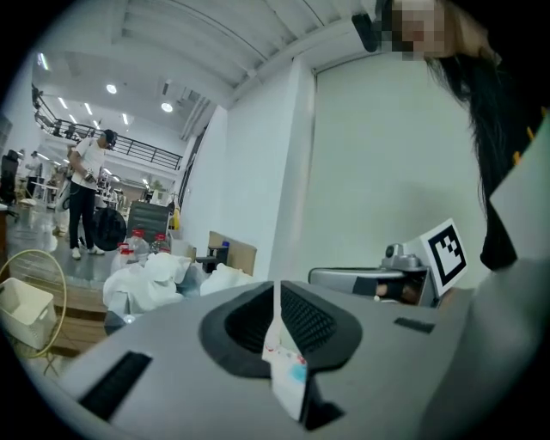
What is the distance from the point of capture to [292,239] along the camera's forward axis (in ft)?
1.93

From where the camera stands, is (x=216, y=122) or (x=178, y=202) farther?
(x=178, y=202)

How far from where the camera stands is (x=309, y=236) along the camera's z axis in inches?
23.31

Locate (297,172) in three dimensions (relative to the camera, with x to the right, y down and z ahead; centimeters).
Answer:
(10.5, -22.5, 60.3)

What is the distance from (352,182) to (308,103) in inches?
25.12

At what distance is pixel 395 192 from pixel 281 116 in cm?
75.0

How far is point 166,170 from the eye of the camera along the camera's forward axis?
4.98 metres

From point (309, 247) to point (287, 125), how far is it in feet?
2.04

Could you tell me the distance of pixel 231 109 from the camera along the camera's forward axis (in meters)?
1.45

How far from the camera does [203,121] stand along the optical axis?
4.22 metres

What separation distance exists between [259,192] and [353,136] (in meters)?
0.56

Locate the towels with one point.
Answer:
[151, 278]

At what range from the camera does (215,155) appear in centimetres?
137.1

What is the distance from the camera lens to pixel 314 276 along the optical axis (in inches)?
5.26

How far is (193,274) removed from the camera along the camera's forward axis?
2.162 feet

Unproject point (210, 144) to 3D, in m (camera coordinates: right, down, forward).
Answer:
(-0.973, -1.107, 1.669)

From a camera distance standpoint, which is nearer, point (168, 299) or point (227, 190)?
point (168, 299)

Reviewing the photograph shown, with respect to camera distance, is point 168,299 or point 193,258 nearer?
point 168,299
